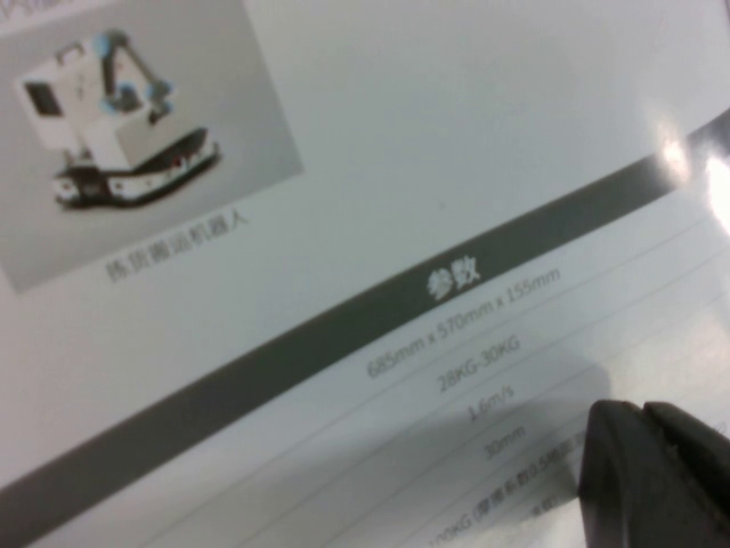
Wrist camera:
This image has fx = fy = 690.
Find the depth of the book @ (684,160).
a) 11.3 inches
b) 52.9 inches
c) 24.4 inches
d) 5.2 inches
d
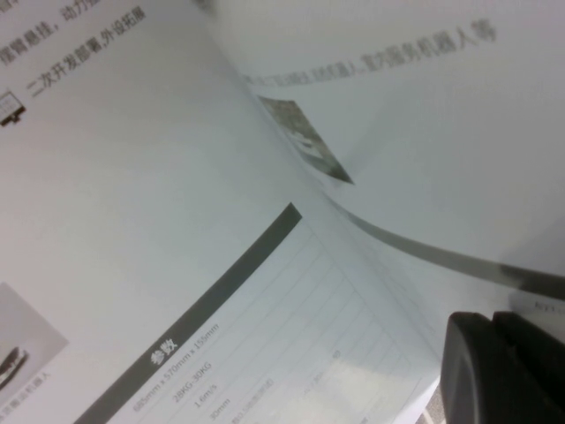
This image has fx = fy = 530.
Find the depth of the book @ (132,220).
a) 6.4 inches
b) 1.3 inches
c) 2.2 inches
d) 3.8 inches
a
